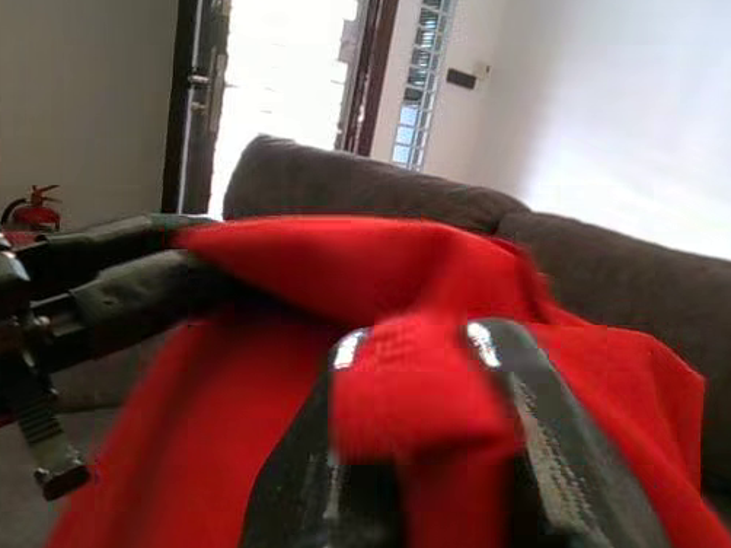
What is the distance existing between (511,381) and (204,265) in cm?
13.0

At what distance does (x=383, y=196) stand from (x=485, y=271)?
0.784 metres

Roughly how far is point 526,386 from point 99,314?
0.141 metres

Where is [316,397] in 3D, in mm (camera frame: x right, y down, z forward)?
(-6, 15, 69)

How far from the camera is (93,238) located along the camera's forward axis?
0.636 feet

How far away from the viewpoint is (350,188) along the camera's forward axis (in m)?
0.910

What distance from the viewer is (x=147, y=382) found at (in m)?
0.173

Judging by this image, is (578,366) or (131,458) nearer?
(578,366)

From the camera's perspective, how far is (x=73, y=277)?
191 millimetres

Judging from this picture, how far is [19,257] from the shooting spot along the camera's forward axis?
0.179 metres

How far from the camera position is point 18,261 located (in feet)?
0.540

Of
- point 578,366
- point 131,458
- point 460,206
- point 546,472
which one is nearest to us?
point 546,472

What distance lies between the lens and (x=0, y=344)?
159 mm

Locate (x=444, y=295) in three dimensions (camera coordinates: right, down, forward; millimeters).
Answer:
(15, 4, 109)

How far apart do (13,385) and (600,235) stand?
72.8 cm

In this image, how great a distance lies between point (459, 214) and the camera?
85.4cm

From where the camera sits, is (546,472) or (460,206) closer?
(546,472)
